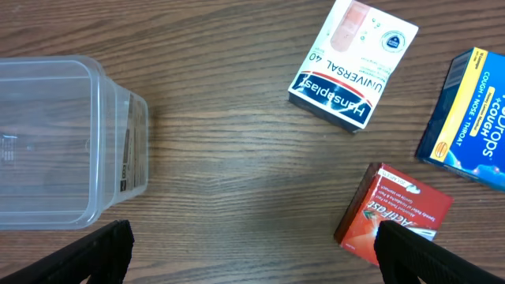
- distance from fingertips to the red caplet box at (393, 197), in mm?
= 188
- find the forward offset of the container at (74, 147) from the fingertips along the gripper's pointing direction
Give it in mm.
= 195
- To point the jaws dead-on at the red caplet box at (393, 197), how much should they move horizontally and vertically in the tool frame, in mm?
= right: 129, down: 71
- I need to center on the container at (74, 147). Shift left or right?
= left
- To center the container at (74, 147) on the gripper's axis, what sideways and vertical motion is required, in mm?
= left: 208, down: 60
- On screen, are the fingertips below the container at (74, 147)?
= yes
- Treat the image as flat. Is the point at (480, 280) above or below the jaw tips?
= below
